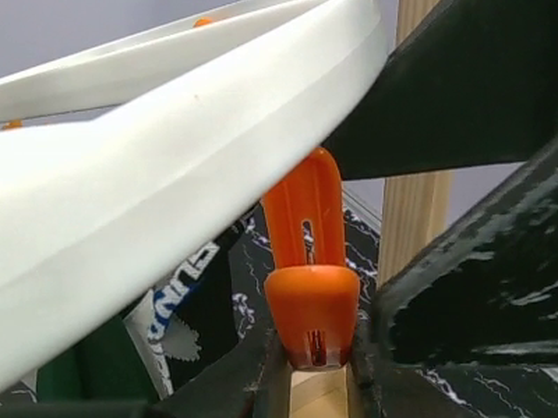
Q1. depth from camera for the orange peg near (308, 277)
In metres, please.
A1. The camera is 0.110 metres from the orange peg near (308, 277).

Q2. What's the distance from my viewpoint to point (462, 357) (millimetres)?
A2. Approximately 76 millimetres.

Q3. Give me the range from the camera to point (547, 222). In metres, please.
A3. Its depth is about 0.067 metres.

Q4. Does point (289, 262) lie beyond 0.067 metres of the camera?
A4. Yes

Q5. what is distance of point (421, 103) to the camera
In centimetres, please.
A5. I'd say 14.0 centimetres.

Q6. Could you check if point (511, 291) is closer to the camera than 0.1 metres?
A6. Yes

